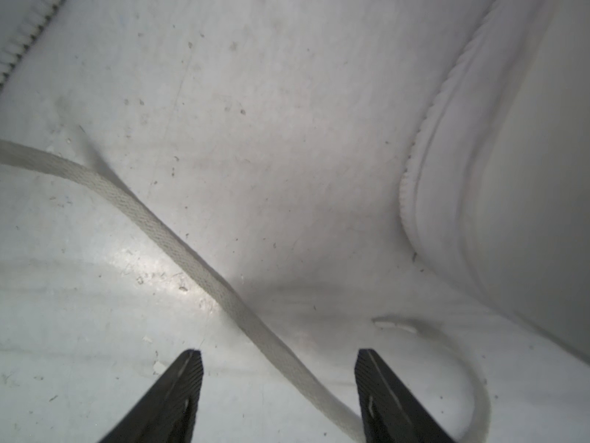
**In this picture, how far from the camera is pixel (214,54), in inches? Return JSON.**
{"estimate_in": 3.7}

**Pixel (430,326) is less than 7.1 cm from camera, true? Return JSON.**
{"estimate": false}

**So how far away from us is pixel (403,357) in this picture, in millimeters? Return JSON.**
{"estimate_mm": 116}

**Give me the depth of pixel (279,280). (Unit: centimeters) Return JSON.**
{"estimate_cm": 11.0}

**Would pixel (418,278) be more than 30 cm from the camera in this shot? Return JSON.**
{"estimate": false}

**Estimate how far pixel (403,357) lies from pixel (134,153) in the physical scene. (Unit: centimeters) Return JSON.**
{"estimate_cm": 14.6}

